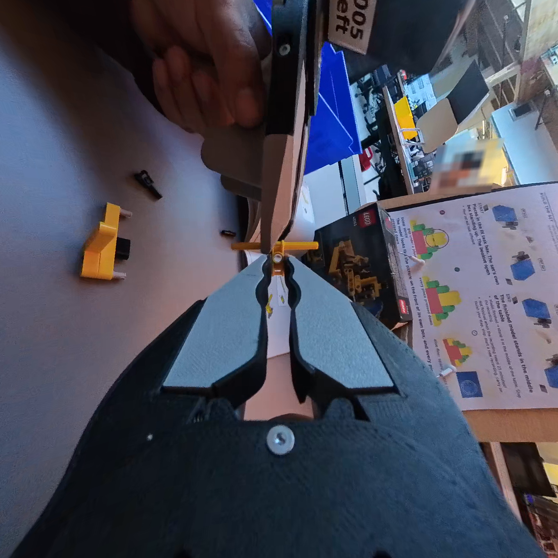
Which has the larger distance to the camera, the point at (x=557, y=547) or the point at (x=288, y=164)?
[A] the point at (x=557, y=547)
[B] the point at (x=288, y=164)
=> [A] the point at (x=557, y=547)
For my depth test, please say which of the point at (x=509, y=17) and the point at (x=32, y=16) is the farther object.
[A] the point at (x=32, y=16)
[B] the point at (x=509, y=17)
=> [B] the point at (x=509, y=17)
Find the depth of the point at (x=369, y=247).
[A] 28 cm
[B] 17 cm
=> [A] 28 cm
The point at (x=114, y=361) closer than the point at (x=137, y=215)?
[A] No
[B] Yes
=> [B] Yes
